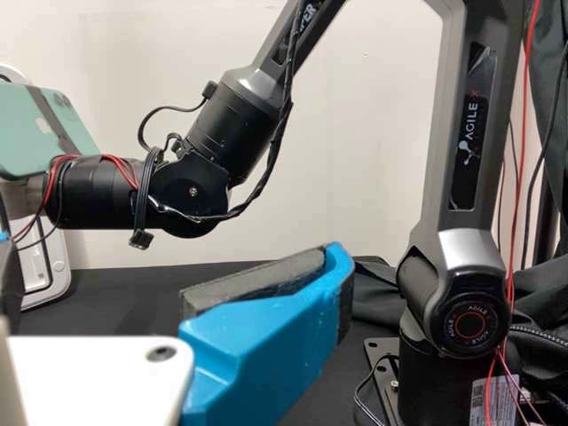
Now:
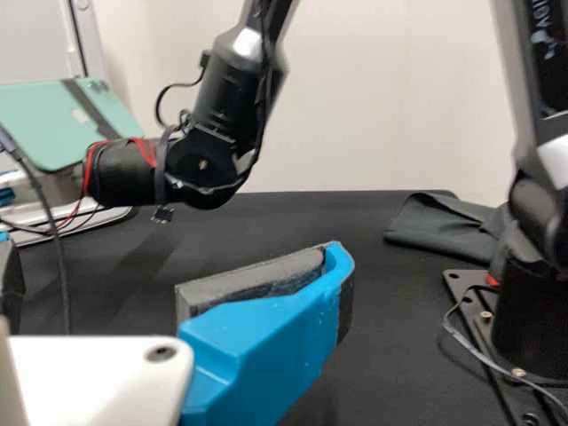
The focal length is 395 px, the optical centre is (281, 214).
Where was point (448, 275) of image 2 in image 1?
[368, 344]
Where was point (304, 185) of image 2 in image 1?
[246, 254]
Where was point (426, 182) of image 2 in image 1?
[358, 248]
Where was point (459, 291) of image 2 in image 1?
[374, 361]
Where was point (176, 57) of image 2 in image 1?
[120, 139]
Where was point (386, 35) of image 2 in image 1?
[312, 122]
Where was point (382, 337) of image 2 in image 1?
[303, 413]
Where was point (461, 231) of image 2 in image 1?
[385, 297]
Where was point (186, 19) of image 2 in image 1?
[130, 106]
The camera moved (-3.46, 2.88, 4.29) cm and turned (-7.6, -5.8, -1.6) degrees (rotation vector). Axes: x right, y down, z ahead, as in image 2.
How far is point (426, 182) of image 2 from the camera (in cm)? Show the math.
In image 1: (358, 248)
Lens distortion: small
With the camera's turn undone = (358, 248) rotated by (7.6, 5.8, 1.6) degrees = (400, 198)
Shift in x = 400 - 426 = -26 px
Pixels from centre = 400 - 281 = 119 px
Depth = (focal length * move right - pixels from centre * move ahead) / shift = (395 * (-3.46) - 119 * 4.29) / (-26) = (-1366.7 - 510.51) / (-26) = -1877.21 / (-26) = 72.2 cm
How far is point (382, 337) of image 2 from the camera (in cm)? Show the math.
In image 1: (303, 413)
Lens distortion: small
With the camera's turn undone = (303, 413) rotated by (7.6, 5.8, 1.6) degrees = (337, 354)
Shift in x = 337 - 382 = -45 px
Pixels from centre = 337 - 281 = 56 px
Depth = (focal length * move right - pixels from centre * move ahead) / shift = (395 * (-3.46) - 56 * 4.29) / (-45) = (-1366.7 - 240.24) / (-45) = -1606.94 / (-45) = 35.7 cm
